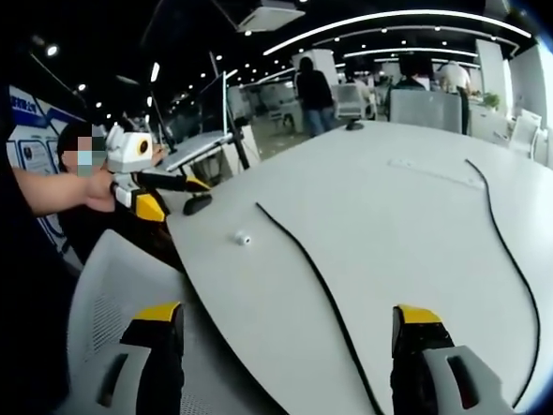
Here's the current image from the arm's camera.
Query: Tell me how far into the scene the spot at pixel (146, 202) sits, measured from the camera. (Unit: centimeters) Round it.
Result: 24 centimeters.
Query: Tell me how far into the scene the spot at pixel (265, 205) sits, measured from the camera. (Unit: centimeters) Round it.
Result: 48 centimeters.
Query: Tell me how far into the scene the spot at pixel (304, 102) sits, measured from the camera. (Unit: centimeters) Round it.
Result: 283 centimeters.
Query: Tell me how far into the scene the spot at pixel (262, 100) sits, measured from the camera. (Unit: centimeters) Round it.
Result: 490 centimeters.
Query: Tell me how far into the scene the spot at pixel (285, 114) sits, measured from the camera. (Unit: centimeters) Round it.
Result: 441 centimeters.
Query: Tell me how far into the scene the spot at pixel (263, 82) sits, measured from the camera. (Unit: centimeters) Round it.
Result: 468 centimeters.
